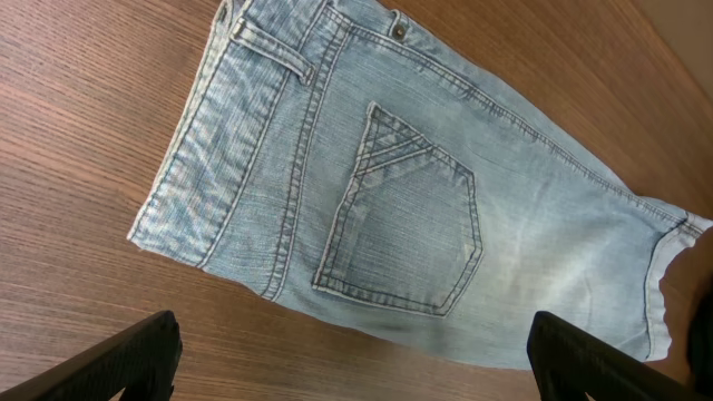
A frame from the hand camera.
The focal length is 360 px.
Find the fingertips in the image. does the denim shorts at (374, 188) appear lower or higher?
The denim shorts at (374, 188) is higher in the image.
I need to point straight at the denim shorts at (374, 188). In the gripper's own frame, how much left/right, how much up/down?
The sideways and vertical offset from the gripper's axis to the denim shorts at (374, 188) is 13 mm to the right and 30 mm down.
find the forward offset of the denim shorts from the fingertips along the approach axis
The denim shorts are 158 mm ahead.
